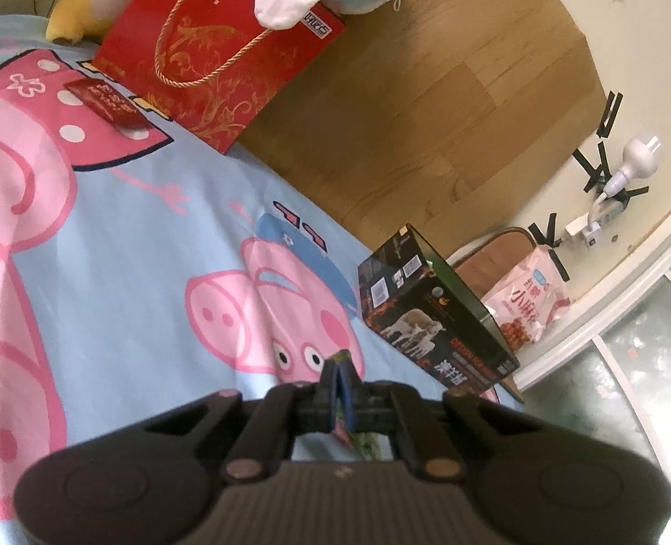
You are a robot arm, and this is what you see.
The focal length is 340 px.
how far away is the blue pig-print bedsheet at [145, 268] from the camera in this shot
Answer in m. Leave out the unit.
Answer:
0.160
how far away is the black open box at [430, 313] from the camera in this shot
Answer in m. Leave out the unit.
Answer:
0.309
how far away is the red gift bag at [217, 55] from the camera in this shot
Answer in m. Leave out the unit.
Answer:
0.266
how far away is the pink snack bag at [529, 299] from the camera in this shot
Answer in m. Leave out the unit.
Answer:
0.533
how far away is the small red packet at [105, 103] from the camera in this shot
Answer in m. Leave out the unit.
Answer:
0.203
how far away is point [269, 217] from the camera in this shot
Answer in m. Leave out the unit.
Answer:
0.310
